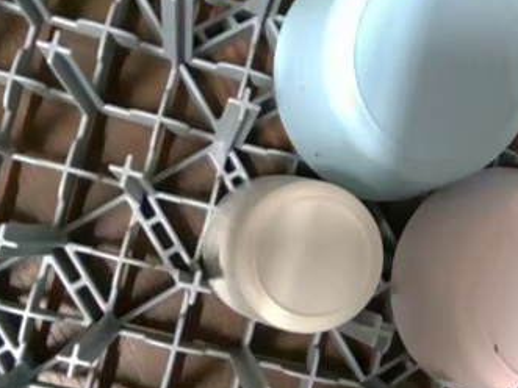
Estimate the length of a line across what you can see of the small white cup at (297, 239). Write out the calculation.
Real size ≈ 5.6 cm
Edge pixels: (269, 324), (317, 180)
Size in pixels = √((317 - 269)² + (324 - 180)²) = 152 px
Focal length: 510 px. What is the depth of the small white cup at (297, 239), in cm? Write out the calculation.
Depth = focal length × real size / size in pixels = 510 × 5.6 / 152 = 18.8 cm
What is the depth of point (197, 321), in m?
0.280
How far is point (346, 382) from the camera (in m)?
0.283
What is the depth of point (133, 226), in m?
0.270
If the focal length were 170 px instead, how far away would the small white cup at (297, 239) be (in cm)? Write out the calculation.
Depth = focal length × real size / size in pixels = 170 × 5.6 / 152 = 6.3 cm
